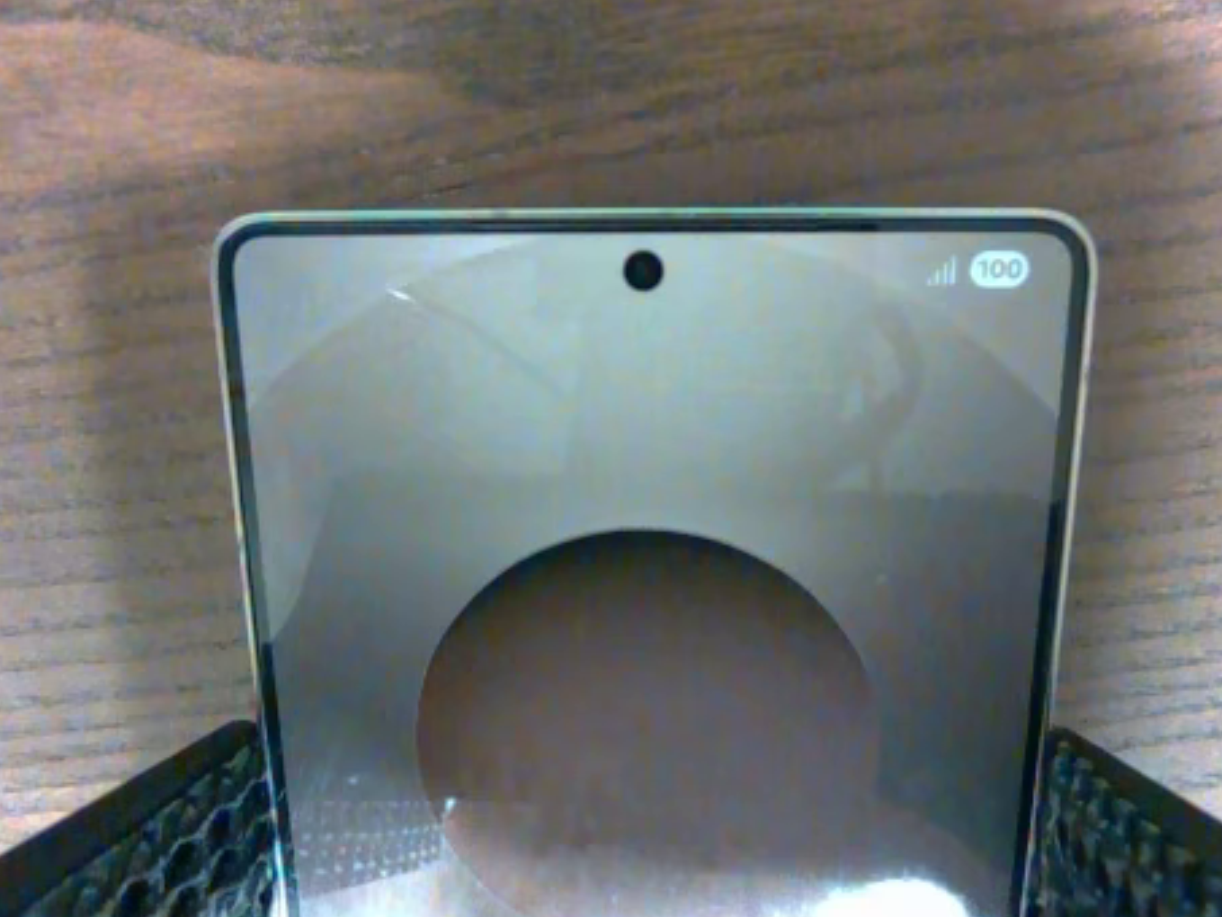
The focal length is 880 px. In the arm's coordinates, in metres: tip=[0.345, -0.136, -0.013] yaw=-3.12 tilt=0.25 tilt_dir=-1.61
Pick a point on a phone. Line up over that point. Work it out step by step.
Phone: at (654, 449)
Going straight down, the gripper lands at: (643, 778)
Error right in the image: about 0.001 m
Error up in the image: about 0.038 m
Image right, in the arm's axes = (cos(yaw), sin(yaw)) = (cos(-3.12), sin(-3.12)) = (-1.000, -0.022)
Image up, in the arm's axes = (-sin(yaw), cos(yaw)) = (0.022, -1.000)
Move = error right * image right + error up * image up = 0.001 * (-1.000, -0.022) + 0.038 * (0.022, -1.000) = (0.000, -0.038) m
Goal = tip + move = (0.345, -0.136) + (0.000, -0.038) = (0.345, -0.174) m
Length of the move = sqrt(0.000^2 + (-0.038)^2) = 0.038 m
Already lined up (within 0.02 m)? 0.038 >= 0.02, so no
